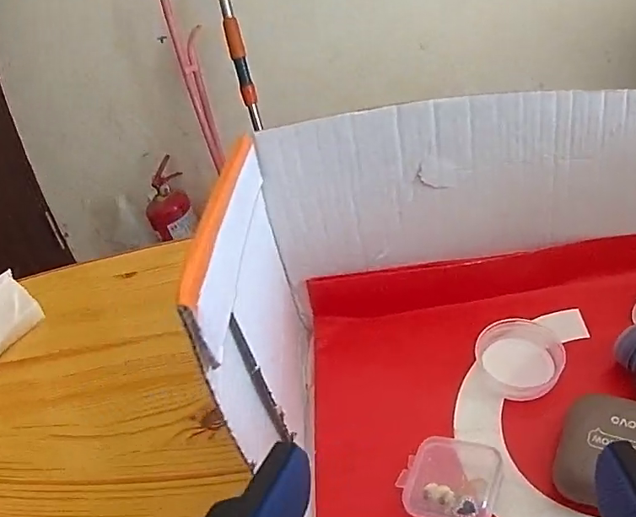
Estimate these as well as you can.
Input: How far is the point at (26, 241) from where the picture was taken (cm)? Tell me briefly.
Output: From the viewpoint of this photo, the point at (26, 241) is 137.2 cm away.
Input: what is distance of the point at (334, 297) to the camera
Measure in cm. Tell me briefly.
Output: The point at (334, 297) has a depth from the camera of 25.7 cm.
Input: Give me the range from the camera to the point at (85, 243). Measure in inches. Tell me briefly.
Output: The range from the camera to the point at (85, 243) is 61.6 in.
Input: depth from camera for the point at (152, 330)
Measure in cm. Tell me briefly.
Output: Relative to the camera, the point at (152, 330) sits at a depth of 31.6 cm.
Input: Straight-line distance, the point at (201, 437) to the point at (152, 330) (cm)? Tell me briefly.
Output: The distance of the point at (201, 437) from the point at (152, 330) is about 9.8 cm.
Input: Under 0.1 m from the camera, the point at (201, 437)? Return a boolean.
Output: false
